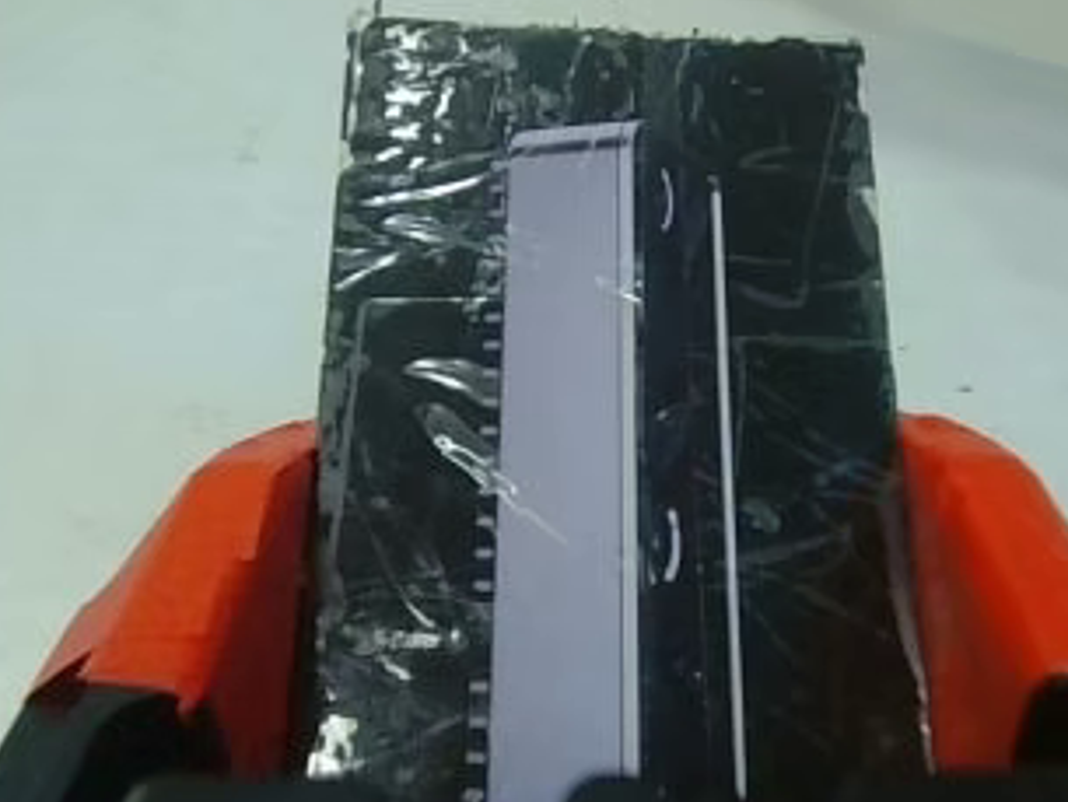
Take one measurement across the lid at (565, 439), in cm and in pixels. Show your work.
Real size ≈ 6.0 cm
Endpoints: (329, 432), (893, 451)
Apparent size = √((893 − 329)² + (451 − 432)²) = 564 px
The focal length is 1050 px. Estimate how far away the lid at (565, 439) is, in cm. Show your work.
Depth = focal length × real size / apparent size = 1050 × 6.0 / 564 = 11.2 cm
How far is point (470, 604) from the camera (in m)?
0.106
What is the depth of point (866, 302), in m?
0.119
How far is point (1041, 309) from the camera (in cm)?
22.8
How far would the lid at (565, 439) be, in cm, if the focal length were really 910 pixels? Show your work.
Depth = focal length × real size / apparent size = 910 × 6.0 / 564 = 9.7 cm
